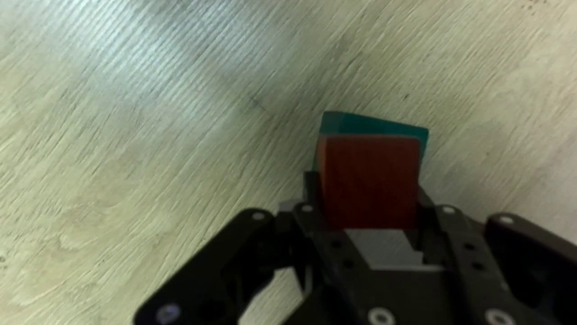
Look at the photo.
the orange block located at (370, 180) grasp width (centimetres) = 4.1
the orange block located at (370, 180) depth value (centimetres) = 14.2
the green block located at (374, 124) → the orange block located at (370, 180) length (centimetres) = 6.2
